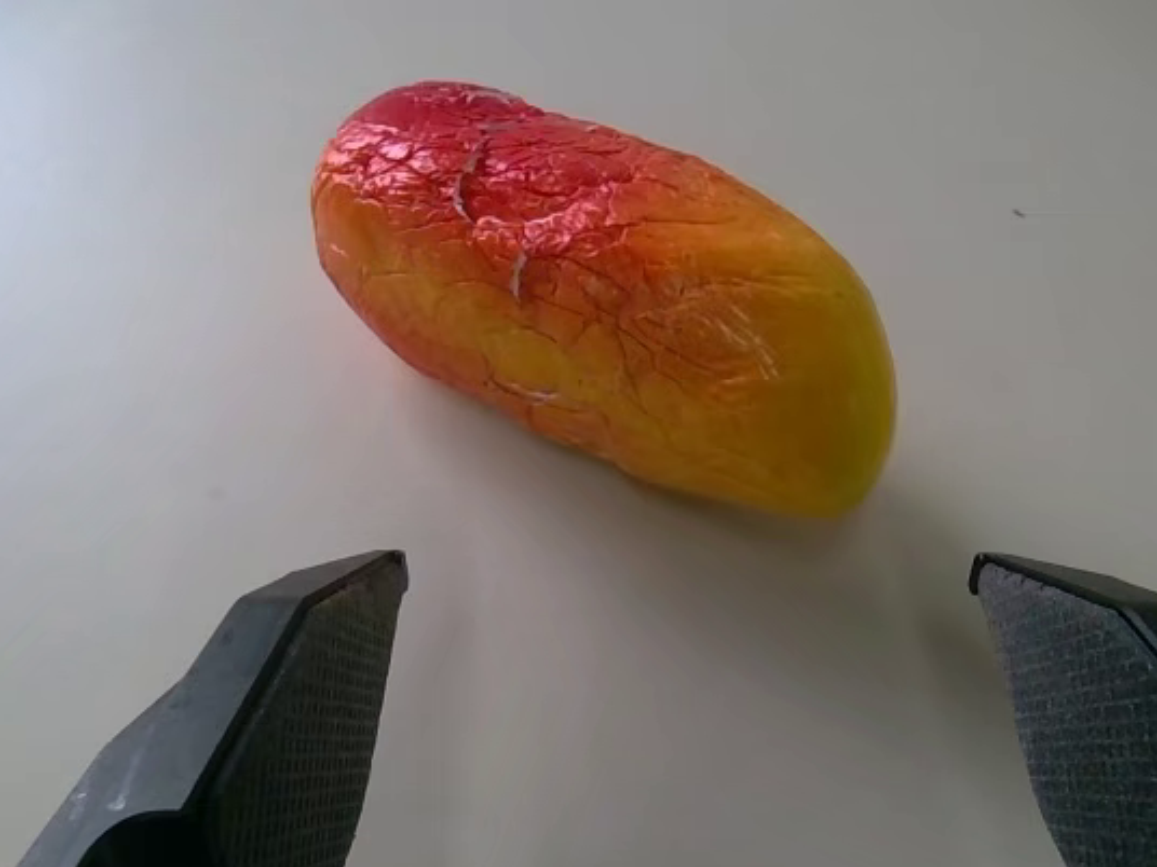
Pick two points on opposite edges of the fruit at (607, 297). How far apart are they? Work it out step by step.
True size ≈ 4.6 cm
Edges: (546, 433), (673, 152)
Size in the image = √((673 - 546)² + (433 - 152)²) = 308 px
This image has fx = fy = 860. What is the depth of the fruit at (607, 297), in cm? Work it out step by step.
Distance = focal length × true size / size in the image = 860 × 4.6 / 308 = 12.8 cm
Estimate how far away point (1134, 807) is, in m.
0.072
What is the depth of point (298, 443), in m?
0.146
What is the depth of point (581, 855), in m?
0.107
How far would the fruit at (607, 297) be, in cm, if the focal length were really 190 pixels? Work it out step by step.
Distance = focal length × true size / size in the image = 190 × 4.6 / 308 = 2.8 cm
